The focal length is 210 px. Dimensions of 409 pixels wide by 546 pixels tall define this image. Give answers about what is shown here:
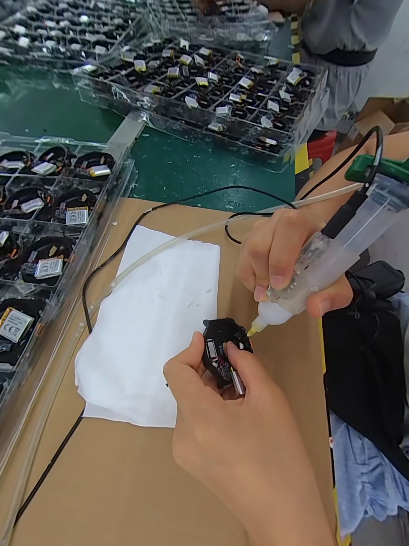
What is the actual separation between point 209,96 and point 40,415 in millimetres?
505

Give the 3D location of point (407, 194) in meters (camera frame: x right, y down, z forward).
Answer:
(0.101, -0.039, 0.103)

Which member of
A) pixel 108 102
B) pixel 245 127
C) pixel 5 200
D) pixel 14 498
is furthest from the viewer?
pixel 108 102

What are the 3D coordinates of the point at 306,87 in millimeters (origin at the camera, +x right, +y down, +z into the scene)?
(200, -363, 407)

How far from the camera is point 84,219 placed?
22.4 cm

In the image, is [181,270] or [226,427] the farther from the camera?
[181,270]

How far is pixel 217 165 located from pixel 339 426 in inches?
17.38

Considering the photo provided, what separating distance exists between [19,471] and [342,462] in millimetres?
373

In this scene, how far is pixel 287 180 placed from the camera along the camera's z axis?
327 millimetres

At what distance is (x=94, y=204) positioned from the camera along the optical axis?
0.812 ft

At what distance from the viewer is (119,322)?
0.659ft

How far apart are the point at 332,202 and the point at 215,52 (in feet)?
1.653

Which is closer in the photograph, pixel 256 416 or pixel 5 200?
pixel 256 416

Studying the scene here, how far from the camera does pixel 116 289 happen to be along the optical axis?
0.219 metres

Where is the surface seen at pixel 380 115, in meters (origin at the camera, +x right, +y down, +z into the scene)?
(1.054, -0.946, 1.246)

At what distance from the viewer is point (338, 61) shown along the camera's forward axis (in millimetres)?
696

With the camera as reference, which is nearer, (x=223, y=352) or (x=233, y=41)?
(x=223, y=352)

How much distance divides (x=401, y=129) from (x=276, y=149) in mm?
1302

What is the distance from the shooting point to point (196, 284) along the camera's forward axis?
227 millimetres

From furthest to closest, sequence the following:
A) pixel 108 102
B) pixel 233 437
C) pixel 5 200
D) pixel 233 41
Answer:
pixel 233 41 > pixel 108 102 > pixel 5 200 > pixel 233 437

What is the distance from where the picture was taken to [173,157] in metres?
0.348

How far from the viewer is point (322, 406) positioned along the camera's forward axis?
18.2 cm

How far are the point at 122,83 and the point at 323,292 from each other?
489mm
